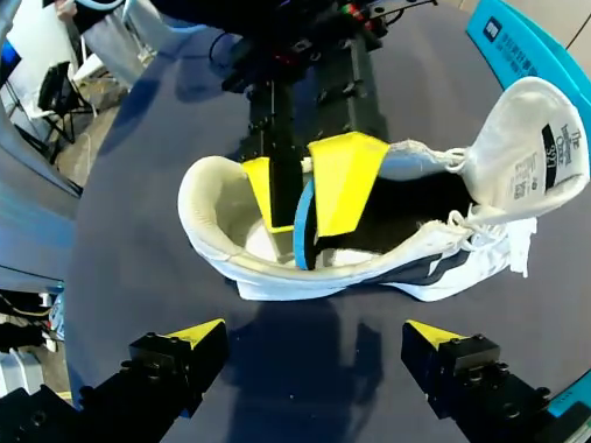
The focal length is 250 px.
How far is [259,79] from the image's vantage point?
124 mm

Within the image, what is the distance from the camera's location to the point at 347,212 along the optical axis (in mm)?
93

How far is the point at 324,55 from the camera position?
92mm

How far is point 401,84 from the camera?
0.877 feet

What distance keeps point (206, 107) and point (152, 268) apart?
0.193 meters

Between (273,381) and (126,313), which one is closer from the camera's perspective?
(273,381)

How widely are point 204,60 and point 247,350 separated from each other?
0.386 meters

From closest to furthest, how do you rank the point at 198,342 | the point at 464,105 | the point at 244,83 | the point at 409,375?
the point at 198,342, the point at 244,83, the point at 409,375, the point at 464,105

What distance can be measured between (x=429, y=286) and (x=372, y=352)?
7.4 cm

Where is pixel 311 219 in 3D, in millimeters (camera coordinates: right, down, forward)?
(7, -1, 106)

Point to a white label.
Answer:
(541, 160)

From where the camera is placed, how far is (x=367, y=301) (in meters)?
0.190

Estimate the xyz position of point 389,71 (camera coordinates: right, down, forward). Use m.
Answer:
(0.125, -0.210, 0.276)

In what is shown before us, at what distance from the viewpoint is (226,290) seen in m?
0.198

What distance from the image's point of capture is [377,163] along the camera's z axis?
0.087 meters

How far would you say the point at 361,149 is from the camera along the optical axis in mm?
84

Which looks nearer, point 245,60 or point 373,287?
point 245,60

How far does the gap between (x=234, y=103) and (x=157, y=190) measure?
0.435 ft
